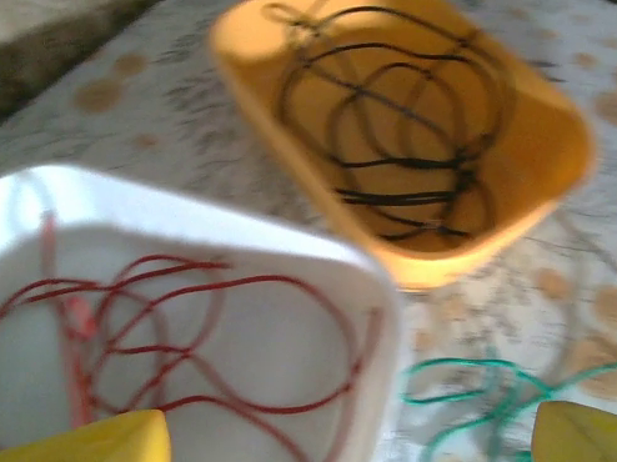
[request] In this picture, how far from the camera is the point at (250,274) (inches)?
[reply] 11.6 in
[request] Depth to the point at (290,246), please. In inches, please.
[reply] 10.1 in
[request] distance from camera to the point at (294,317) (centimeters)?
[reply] 28.6 cm
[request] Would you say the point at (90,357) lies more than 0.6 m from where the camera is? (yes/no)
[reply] no
